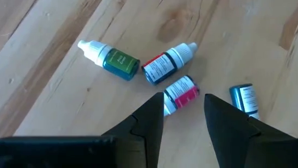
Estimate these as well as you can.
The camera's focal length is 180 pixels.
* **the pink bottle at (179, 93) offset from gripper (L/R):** 4 millimeters left
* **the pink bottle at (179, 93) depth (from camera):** 133 millimeters
